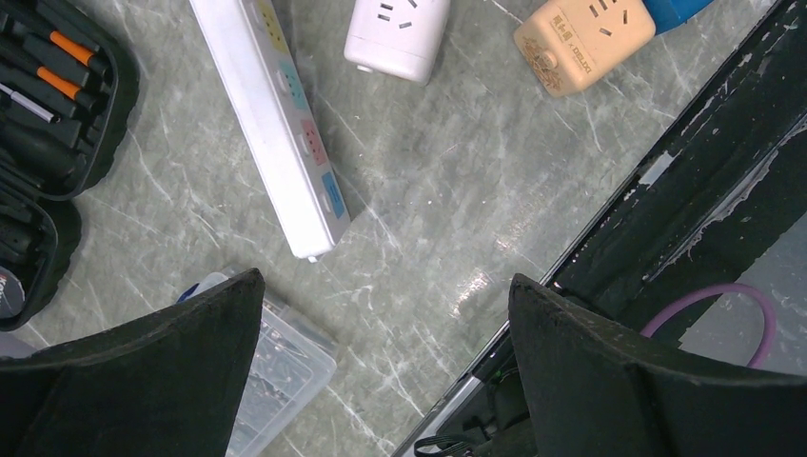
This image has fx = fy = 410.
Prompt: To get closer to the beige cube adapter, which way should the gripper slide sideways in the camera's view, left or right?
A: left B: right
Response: B: right

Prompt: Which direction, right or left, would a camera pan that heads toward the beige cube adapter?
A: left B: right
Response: B: right

